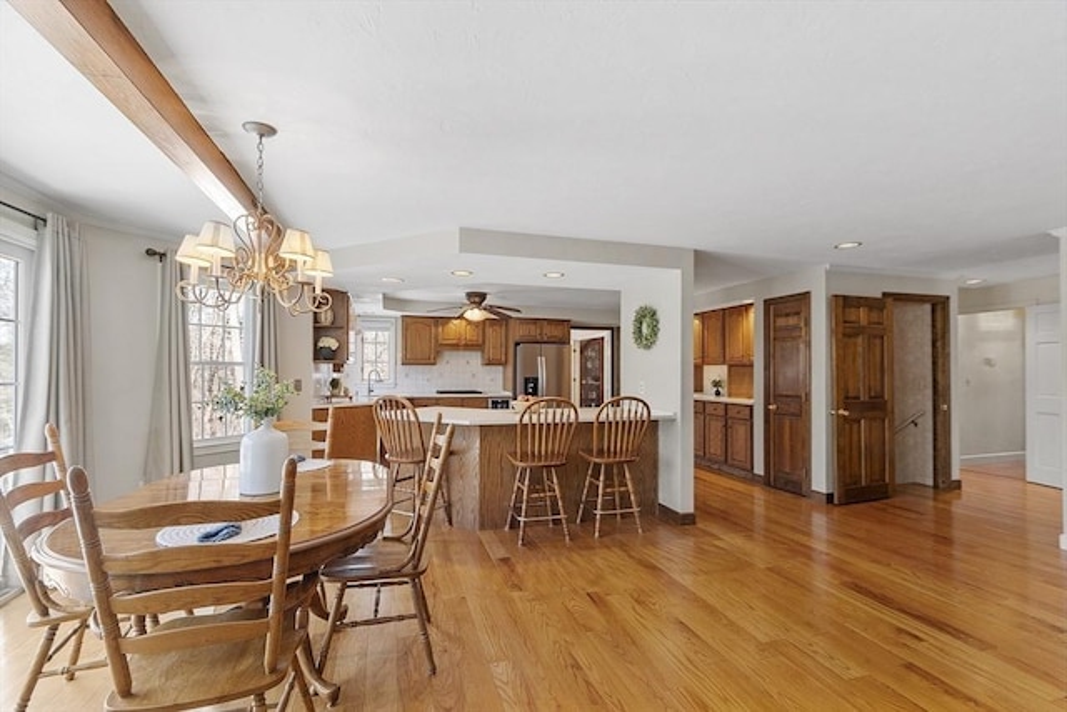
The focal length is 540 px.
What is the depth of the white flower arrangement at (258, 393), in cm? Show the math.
Edge pixels: (222, 381), (278, 418)
Real span ≈ 27.9 cm
Span in the image = √((278 − 222)² + (418 − 381)²) = 67 px
Distance = focal length × real span ÷ span in the image = 540 × 27.9 ÷ 67 = 224.9 cm
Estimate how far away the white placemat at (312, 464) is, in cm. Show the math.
Edge pixels: (297, 466), (332, 462)
Real span ≈ 17.9 cm
Span in the image = √((332 − 297)² + (466 − 462)²) = 35 px
Distance = focal length × real span ÷ span in the image = 540 × 17.9 ÷ 35 = 276.2 cm
